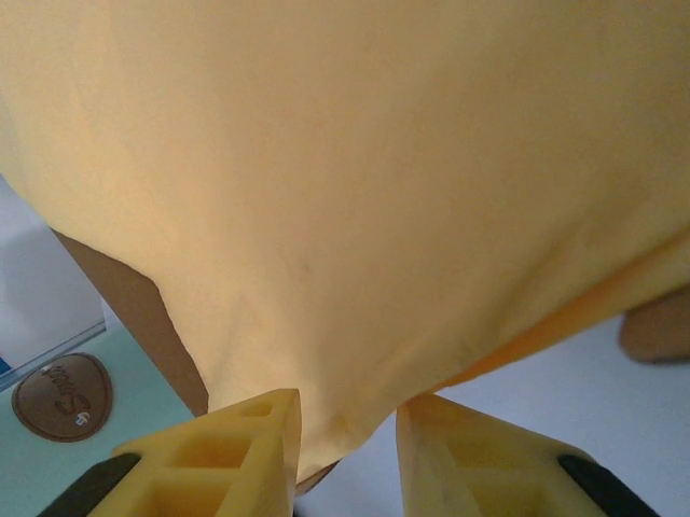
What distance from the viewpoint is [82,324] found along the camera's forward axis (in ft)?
2.215

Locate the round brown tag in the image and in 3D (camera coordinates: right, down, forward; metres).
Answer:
[61, 396], at (-0.138, 0.068, 0.206)

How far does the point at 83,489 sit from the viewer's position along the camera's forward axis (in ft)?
0.183

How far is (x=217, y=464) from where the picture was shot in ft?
0.243

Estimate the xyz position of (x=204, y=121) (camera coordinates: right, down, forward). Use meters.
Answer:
(-0.030, -0.030, 0.092)

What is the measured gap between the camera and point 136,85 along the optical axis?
0.321ft

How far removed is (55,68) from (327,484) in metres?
0.264

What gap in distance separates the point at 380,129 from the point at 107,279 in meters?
0.143

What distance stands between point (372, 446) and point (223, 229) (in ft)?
0.462

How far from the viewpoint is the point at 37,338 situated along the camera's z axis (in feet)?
2.005

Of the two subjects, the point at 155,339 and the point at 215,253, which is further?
the point at 155,339

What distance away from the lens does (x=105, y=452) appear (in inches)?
7.87

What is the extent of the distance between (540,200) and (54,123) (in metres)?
0.133

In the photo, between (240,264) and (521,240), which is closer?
(521,240)

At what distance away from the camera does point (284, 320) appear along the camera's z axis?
3.98 inches

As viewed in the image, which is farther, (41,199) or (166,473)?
(41,199)

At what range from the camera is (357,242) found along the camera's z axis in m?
0.081

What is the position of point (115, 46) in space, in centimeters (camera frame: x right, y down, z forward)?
(-5.1, -4.8, 9.5)
